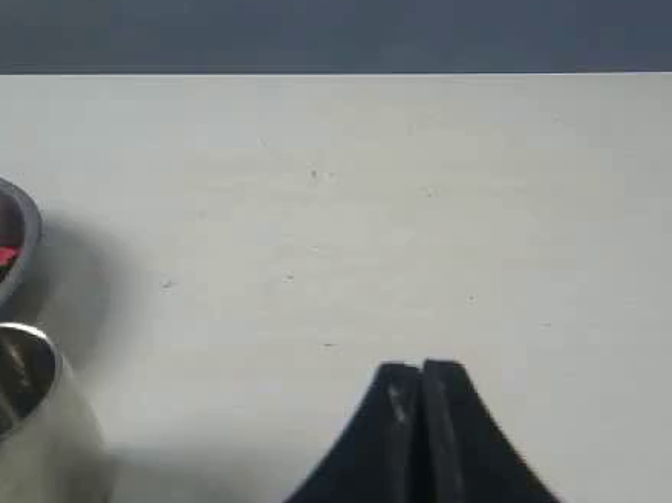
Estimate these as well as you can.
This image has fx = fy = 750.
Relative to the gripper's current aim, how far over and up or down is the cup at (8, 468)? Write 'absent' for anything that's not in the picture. About 13.4 centimeters left and 9.2 centimeters down.
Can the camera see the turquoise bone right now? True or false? false
